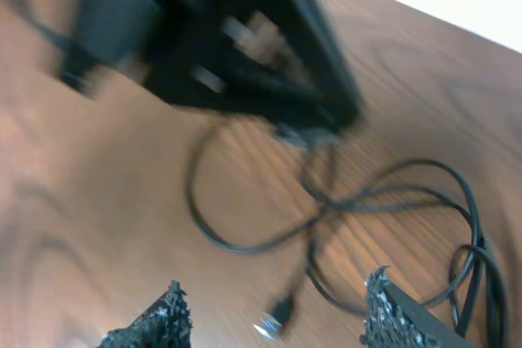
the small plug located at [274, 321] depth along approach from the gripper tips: 14.6 cm
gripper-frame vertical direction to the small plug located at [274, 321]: down
